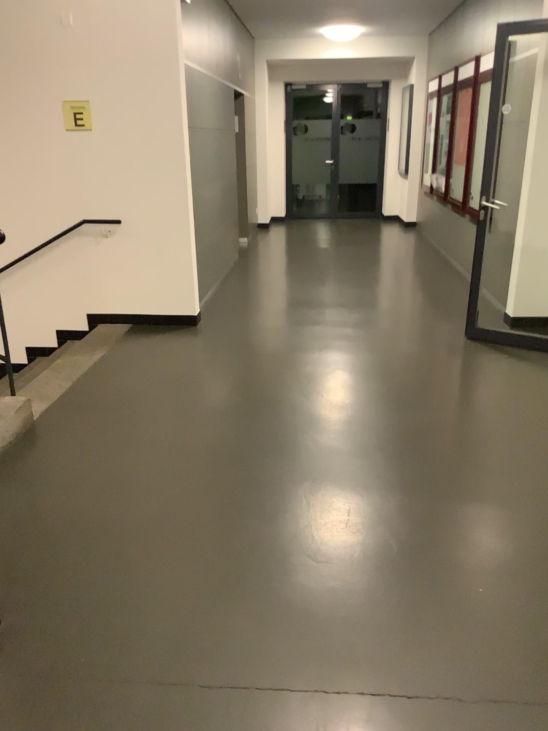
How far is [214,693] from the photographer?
172 centimetres

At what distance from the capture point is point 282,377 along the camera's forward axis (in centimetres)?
399

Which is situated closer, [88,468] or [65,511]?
[65,511]

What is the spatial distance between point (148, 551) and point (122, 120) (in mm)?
3732

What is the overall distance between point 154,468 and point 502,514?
1.58 meters

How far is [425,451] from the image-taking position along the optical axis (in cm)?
303

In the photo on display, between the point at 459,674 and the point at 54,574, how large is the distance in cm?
142

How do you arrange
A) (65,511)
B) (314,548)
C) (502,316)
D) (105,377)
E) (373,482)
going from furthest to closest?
(502,316) > (105,377) > (373,482) > (65,511) > (314,548)

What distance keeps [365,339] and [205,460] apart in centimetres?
210

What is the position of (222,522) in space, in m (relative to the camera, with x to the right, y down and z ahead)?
(-0.21, 0.68, 2.50)

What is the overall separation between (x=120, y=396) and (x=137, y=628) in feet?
6.36

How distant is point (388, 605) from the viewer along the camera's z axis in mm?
2029

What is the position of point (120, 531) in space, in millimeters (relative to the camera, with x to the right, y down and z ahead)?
(-618, 702, 2438)

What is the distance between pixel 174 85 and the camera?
15.0ft

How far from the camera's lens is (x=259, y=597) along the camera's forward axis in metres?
2.08

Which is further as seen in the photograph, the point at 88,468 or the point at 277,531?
the point at 88,468

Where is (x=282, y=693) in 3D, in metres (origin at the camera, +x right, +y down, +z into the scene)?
(0.03, 0.96, 1.72)

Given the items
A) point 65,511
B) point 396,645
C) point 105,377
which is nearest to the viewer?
point 396,645

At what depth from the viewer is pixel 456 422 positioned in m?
3.33

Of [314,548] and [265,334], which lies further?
[265,334]

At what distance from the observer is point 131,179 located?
16.1 ft

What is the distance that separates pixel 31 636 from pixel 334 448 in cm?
164

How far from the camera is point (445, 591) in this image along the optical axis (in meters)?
2.09
